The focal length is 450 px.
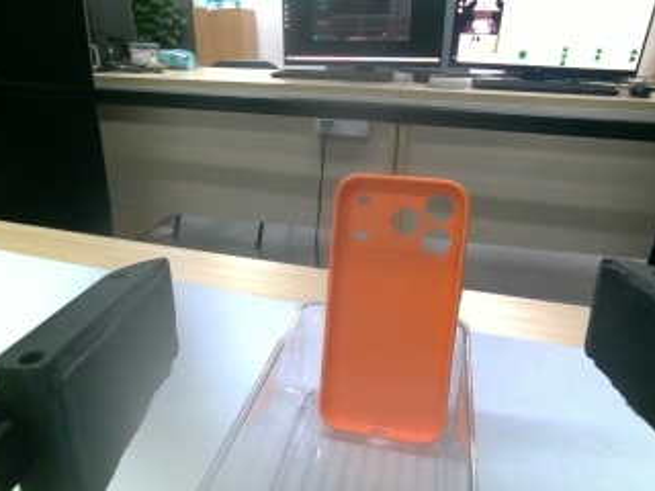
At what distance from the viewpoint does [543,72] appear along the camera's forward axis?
148.9 centimetres

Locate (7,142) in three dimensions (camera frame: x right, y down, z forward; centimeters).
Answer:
(-94.3, -30.5, 133.0)

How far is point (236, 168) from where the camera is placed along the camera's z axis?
156.2cm

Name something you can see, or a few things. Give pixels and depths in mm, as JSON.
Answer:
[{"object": "phone case", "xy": [394, 320], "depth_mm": 258}]

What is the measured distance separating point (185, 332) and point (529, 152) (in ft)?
4.144

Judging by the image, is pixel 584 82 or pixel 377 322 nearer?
pixel 377 322

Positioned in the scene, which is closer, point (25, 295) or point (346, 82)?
point (25, 295)

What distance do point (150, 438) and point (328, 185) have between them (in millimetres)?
1287

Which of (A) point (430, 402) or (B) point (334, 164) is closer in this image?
(A) point (430, 402)

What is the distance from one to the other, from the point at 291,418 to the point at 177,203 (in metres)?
1.530

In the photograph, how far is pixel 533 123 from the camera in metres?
0.925

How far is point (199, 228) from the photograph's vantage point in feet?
7.293

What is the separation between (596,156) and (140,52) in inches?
69.84

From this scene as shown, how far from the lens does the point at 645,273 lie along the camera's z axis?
3.26 inches

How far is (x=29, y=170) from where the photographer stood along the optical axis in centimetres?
136.0

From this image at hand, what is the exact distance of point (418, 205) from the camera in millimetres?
250

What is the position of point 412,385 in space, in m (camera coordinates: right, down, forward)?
(0.050, 0.082, 0.258)

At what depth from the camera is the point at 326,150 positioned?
57.48 inches
